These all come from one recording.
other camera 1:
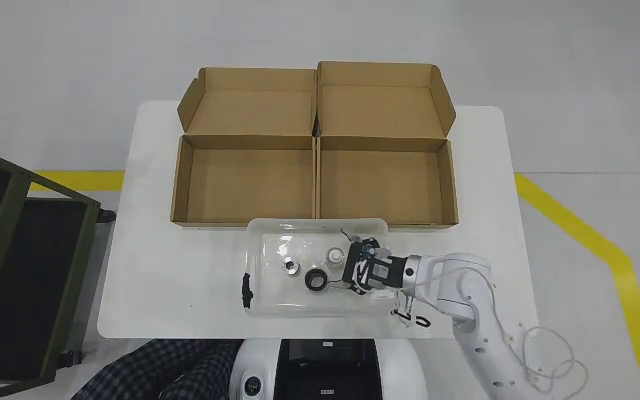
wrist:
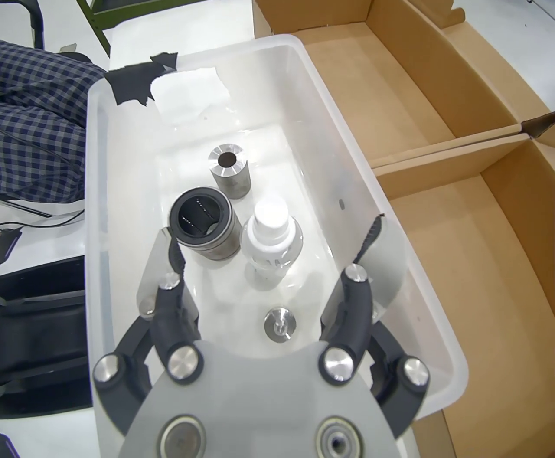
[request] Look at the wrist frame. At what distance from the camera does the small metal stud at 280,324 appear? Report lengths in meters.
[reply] ~0.154 m
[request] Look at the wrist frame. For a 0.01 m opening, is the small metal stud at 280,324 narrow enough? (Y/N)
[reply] N
